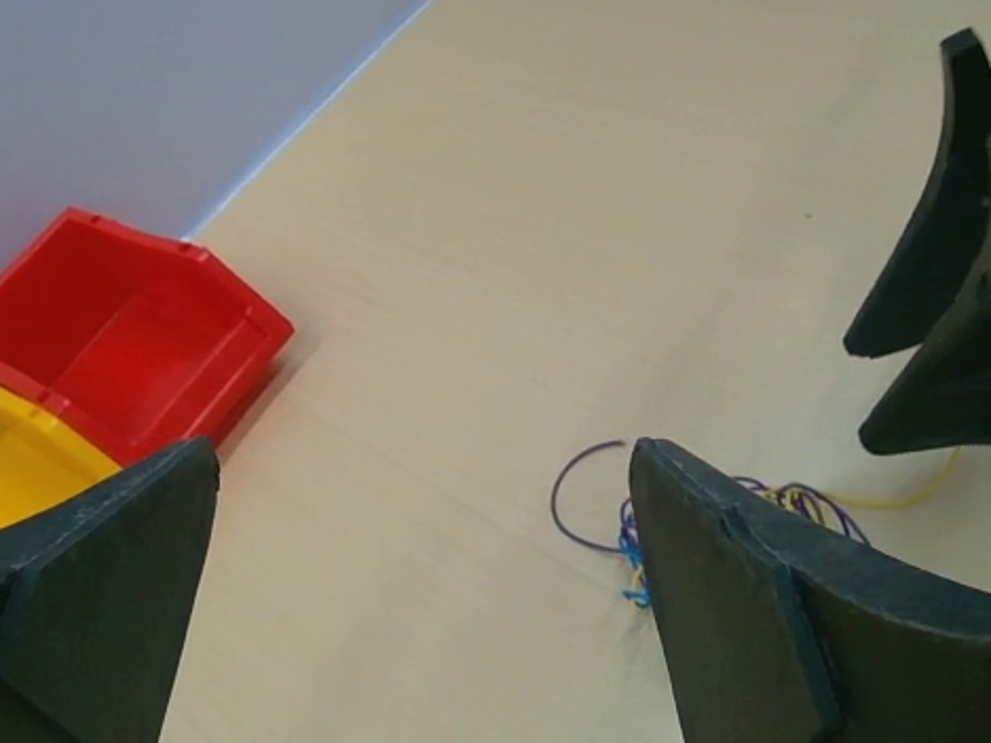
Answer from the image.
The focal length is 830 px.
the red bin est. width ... 120 mm
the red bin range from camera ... 570 mm
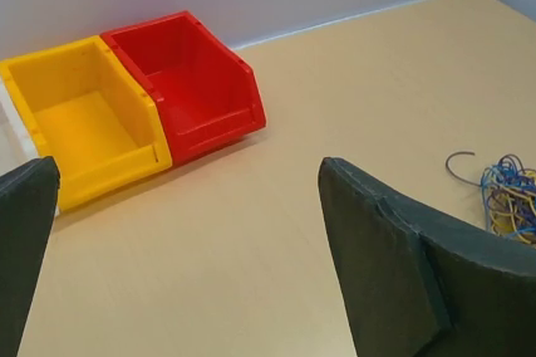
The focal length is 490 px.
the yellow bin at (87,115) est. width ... 118 mm
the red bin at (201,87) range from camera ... 628 mm
